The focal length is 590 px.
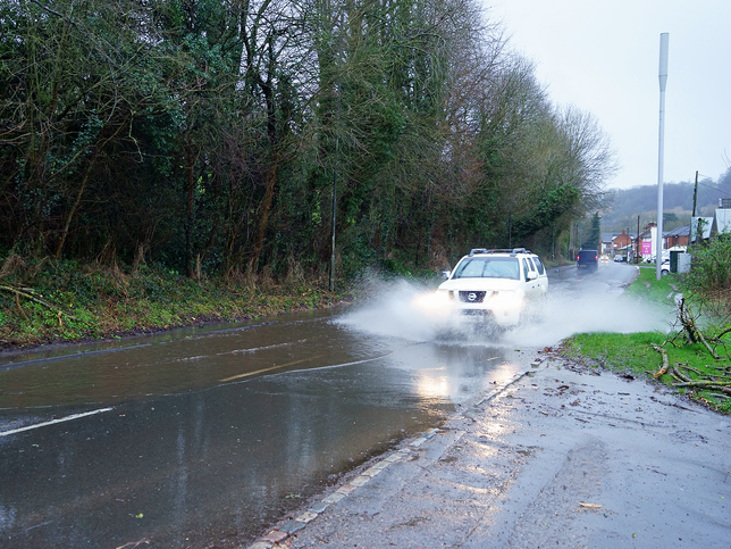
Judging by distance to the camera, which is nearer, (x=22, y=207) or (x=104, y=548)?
(x=104, y=548)

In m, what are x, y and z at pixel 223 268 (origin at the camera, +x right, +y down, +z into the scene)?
(-4.72, -0.19, 19.39)

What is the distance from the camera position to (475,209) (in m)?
38.4

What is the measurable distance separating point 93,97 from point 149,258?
5412mm

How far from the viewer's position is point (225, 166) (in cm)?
1791

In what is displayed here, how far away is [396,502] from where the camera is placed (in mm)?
4420

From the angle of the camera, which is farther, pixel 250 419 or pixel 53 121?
pixel 53 121

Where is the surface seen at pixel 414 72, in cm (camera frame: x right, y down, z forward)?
(211, -864, 2522)

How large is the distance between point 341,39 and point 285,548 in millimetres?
17676

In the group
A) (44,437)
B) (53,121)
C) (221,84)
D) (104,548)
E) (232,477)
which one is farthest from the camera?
(221,84)

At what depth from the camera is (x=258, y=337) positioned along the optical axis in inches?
526

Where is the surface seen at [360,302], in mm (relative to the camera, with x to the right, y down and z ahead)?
(-199, 1091, 22610)

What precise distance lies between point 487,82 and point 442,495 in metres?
31.2

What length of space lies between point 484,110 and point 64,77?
26371 millimetres

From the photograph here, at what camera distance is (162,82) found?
14257 millimetres

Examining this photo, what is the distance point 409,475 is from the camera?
4962 mm

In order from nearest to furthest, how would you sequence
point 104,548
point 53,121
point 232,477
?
point 104,548 < point 232,477 < point 53,121

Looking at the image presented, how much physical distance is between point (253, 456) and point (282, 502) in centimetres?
104

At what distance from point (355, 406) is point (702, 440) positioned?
3.79 m

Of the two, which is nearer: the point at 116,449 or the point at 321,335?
the point at 116,449

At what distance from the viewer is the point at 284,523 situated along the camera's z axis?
4.04 meters

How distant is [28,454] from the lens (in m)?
5.30

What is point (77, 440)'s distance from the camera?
5703 mm
